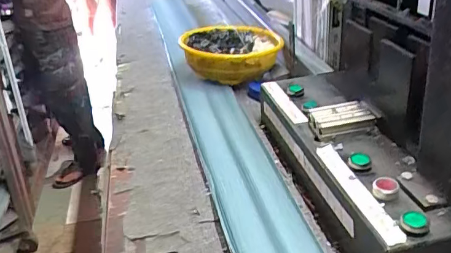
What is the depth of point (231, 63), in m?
1.02
